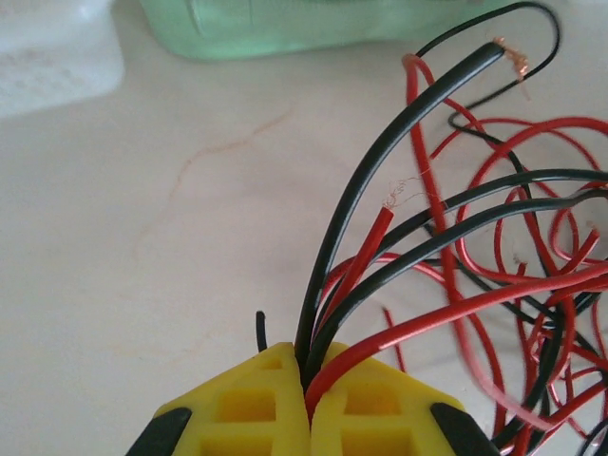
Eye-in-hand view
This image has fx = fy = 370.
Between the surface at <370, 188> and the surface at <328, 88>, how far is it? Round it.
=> roughly 7 cm
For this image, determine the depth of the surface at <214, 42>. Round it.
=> roughly 21 cm
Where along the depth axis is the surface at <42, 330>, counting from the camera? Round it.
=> roughly 21 cm
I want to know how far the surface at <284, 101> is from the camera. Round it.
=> roughly 24 cm
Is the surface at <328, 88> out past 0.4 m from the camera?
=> nope
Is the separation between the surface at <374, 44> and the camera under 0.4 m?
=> yep
